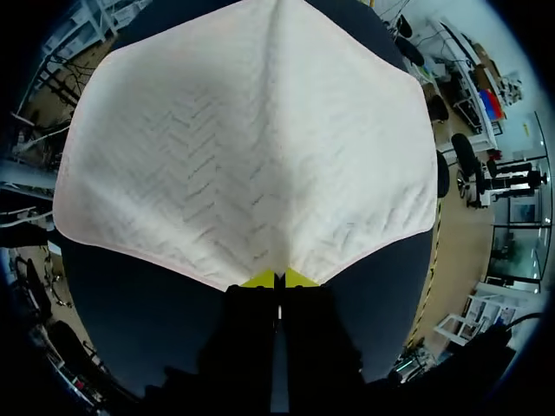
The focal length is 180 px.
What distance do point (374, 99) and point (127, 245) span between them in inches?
15.82

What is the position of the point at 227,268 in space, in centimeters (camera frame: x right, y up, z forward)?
(-5.7, -6.6, 18.0)

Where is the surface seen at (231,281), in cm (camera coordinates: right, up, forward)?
(-5.4, -8.2, 18.0)

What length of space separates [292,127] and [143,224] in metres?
0.204

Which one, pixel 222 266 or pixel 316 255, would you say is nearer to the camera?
pixel 222 266

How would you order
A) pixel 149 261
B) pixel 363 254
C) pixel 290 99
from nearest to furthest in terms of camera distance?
1. pixel 149 261
2. pixel 290 99
3. pixel 363 254

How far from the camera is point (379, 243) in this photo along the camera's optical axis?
0.222 m

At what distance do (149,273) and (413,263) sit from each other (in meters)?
0.394

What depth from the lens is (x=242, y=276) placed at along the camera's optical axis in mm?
181

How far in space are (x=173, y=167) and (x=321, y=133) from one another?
0.173 meters

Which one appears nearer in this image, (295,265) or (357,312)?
(295,265)

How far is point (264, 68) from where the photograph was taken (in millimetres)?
189

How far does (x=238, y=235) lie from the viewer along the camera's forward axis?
7.18 inches

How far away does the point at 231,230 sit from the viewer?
18.1 centimetres

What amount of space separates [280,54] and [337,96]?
0.104 metres

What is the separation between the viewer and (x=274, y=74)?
0.631 feet

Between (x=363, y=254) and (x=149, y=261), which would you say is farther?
(x=363, y=254)

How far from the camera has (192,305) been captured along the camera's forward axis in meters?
0.176

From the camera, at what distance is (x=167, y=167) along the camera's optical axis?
0.549 feet

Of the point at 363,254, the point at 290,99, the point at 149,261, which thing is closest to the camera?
the point at 149,261

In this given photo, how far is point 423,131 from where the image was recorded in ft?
0.823

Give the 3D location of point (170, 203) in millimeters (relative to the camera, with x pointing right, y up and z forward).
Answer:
(-117, 2, 167)

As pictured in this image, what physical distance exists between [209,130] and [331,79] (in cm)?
18.3
